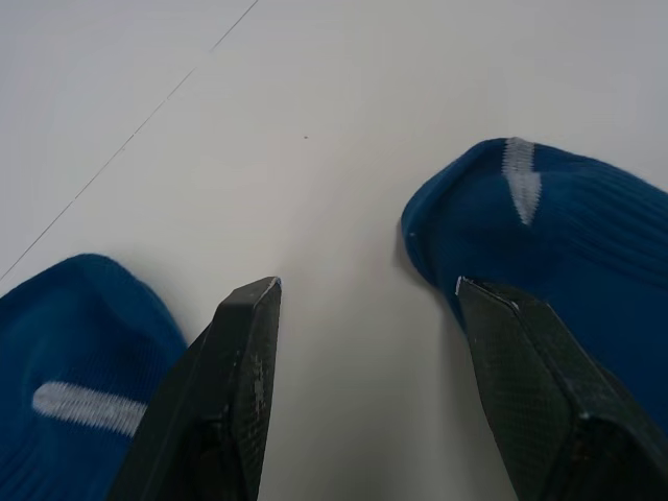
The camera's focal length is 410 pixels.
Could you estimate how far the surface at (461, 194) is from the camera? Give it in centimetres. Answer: approximately 11.0 cm
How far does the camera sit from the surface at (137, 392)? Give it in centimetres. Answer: approximately 9.7 cm
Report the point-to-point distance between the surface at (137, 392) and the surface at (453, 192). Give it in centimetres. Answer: approximately 9.4 cm
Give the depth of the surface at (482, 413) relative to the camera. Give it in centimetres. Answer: approximately 9.7 cm
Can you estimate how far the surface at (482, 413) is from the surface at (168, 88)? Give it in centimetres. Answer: approximately 20.2 cm
